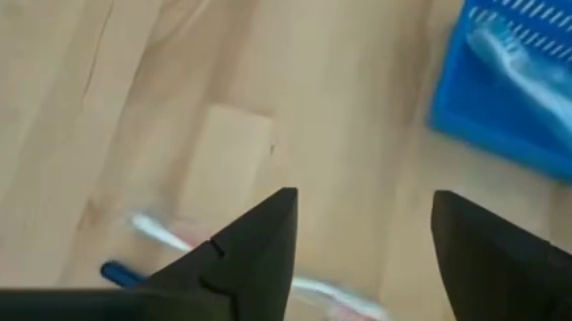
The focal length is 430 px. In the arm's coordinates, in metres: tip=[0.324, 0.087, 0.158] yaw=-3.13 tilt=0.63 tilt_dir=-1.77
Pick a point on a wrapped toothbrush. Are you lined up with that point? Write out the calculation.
Wrapped toothbrush: at (312, 293)
Spot straight below the gripper: (310, 227)
Offset right in the image ≈ 0.003 m
Offset up in the image ≈ -0.040 m
Image right, in the arm's axes = (cos(yaw), sin(yaw)) = (cos(-3.13), sin(-3.13)) = (-1.000, -0.012)
Image up, in the arm's axes = (-sin(yaw), cos(yaw)) = (0.012, -1.000)
Move = offset right * image right + offset up * image up = 0.003 * (-1.000, -0.012) + (-0.040) * (0.012, -1.000) = (-0.003, 0.040) m
Target = tip + move = (0.324, 0.087) + (-0.003, 0.040) = (0.321, 0.127) m
Distance to move = sqrt((-0.003)^2 + 0.040^2) = 0.040 m
Lined up (within 0.02 m)? 0.040 >= 0.02, so no
